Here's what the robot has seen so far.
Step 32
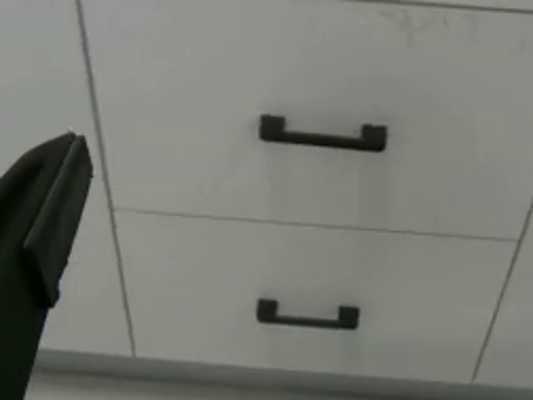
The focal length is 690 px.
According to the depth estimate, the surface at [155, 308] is 0.724 meters from the camera.
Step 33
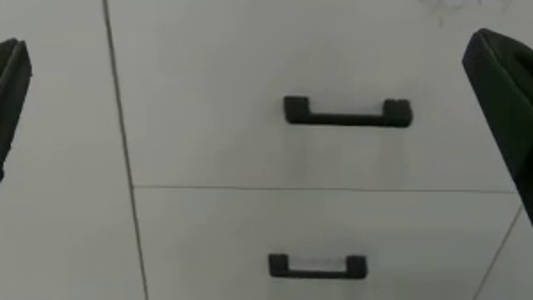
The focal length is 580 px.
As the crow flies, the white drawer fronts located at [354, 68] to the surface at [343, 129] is 0.064 meters.
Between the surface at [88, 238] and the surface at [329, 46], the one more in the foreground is the surface at [329, 46].
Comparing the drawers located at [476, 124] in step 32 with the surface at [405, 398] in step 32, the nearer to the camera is the drawers located at [476, 124] in step 32.
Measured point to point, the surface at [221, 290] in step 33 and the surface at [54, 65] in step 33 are 0.335 meters apart.
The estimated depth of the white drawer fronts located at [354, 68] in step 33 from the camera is 0.466 meters.
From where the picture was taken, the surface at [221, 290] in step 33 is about 0.675 meters away.
